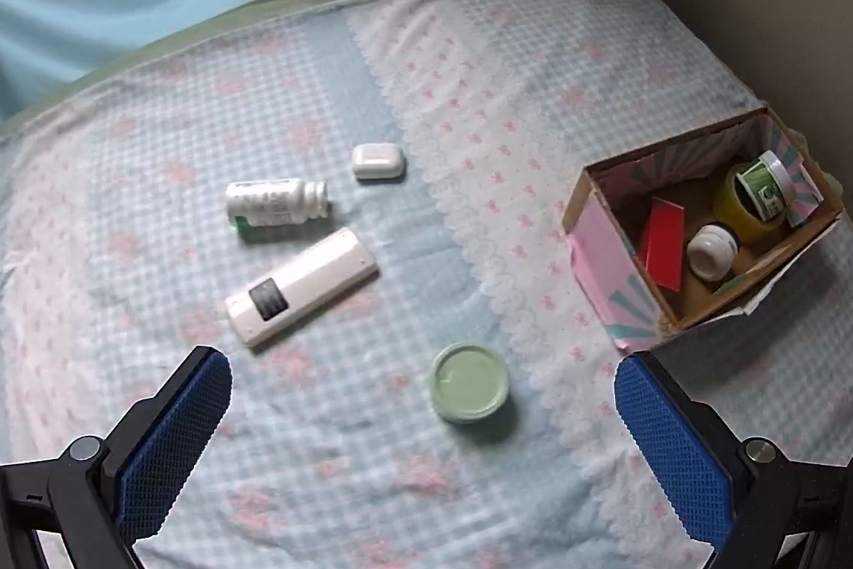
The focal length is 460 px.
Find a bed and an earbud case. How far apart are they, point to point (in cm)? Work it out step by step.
Bed: pixel (351, 549), depth ≈ 31.9 cm
Earbud case: pixel (378, 162), depth ≈ 50.2 cm
Offset across the image ≈ 34.8 cm
Depth offset = 50.2 - 31.9 = 18.3 cm
Total distance = √(offset across the image² + depth offset²) = √(34.8² + 18.3²) = 39.3 cm
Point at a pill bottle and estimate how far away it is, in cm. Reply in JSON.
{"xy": [277, 203], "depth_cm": 45.0}
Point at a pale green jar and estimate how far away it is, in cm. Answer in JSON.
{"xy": [470, 383], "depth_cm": 36.6}
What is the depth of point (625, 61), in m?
0.616
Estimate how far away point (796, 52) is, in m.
0.610
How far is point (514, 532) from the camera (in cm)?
32.4
